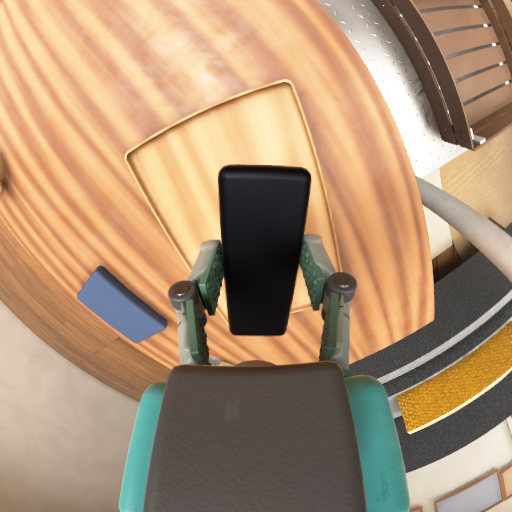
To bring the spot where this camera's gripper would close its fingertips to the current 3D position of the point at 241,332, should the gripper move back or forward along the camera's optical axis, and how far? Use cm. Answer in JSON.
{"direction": "forward", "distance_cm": 4.1}

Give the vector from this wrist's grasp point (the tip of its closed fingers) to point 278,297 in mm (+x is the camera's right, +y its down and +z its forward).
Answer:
(12, 24, 17)

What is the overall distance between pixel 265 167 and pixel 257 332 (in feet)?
0.426

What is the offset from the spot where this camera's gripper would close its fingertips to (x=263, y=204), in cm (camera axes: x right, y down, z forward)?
(0.0, -3.2, -2.3)

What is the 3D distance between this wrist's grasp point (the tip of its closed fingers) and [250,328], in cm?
6.6

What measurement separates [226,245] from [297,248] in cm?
4.2

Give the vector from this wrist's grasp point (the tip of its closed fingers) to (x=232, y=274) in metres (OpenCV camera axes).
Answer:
(-0.019, 0.007, 0.004)

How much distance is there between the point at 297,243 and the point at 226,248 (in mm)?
42

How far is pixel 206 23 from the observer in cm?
14.7

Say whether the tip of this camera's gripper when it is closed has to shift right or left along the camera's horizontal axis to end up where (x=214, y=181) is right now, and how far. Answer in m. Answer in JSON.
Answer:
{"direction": "left", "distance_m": 0.055}

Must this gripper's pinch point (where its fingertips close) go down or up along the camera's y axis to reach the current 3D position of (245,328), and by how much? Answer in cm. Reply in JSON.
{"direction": "down", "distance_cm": 5.4}

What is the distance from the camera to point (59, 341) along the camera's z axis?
1464 mm

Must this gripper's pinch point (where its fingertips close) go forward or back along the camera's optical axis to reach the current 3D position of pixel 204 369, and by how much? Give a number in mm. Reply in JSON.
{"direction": "back", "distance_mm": 102}

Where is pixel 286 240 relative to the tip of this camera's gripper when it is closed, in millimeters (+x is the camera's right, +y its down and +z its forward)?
(14, -14, -10)

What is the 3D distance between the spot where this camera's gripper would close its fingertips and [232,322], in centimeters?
6.3

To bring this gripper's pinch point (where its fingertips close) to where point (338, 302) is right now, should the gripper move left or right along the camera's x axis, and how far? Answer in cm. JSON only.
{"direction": "right", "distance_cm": 3.5}

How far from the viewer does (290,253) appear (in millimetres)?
132

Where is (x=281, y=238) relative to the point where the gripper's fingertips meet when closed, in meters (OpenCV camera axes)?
(0.011, -0.015, -0.011)

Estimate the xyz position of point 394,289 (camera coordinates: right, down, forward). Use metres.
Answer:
(0.272, 0.066, 0.373)

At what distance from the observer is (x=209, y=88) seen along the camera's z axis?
197 mm
